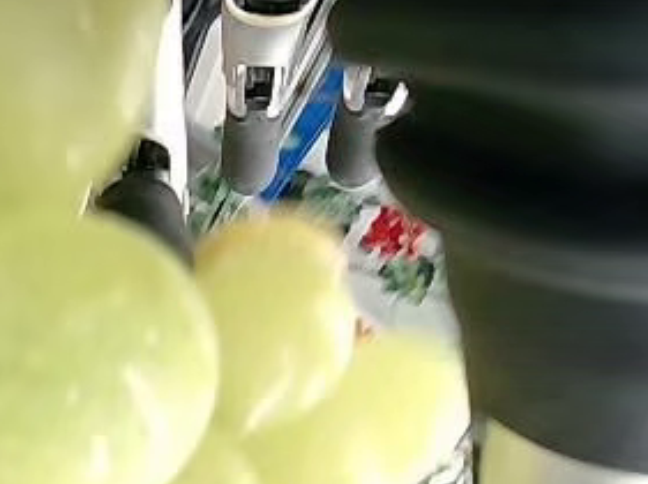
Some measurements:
Of the point at column 478, row 309 and the point at column 284, row 236, the one in front from the camera's view is the point at column 478, row 309.
From the viewpoint of this photo, the point at column 61, row 5 is 6.3cm away.
In this image, the depth of the point at column 127, row 280 is roughly 6.5cm.
The camera sees the point at column 520, row 273 at a depth of 6.8cm.
Between the point at column 266, row 240 and the point at column 194, row 293, the nearer to the camera turns out to be the point at column 194, row 293.
